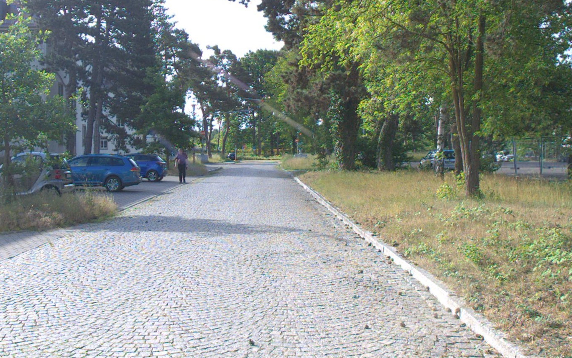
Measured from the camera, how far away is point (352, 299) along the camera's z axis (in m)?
7.33

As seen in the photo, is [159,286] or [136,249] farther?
[136,249]

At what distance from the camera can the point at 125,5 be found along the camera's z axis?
58169 mm

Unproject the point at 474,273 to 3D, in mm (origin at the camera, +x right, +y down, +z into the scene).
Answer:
(2184, 1041, 8000)

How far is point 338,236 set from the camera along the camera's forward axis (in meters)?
12.9

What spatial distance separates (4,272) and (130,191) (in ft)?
63.7

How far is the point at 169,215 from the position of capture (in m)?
17.1

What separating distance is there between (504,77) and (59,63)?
41.2 m

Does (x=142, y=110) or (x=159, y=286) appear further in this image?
(x=142, y=110)

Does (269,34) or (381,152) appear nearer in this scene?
(269,34)

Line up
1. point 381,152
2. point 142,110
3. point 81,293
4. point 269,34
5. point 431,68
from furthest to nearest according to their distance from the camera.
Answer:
point 142,110
point 381,152
point 269,34
point 431,68
point 81,293

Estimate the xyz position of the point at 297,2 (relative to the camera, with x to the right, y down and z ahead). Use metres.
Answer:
(0.24, -3.31, 13.24)

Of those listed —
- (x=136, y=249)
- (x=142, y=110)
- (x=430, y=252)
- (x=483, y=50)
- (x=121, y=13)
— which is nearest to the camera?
(x=430, y=252)

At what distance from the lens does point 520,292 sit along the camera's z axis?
6.79 metres

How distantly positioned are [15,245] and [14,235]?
1.67 m

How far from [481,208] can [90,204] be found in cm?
919

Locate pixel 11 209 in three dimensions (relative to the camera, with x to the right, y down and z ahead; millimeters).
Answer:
(-5982, 650, 14464)

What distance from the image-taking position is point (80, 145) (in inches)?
2741

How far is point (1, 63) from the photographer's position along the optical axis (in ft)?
59.1

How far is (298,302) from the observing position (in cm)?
702

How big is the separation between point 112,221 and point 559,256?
10.7 metres

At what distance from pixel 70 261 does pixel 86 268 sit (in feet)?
2.32

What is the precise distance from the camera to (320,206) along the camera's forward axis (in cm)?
2079
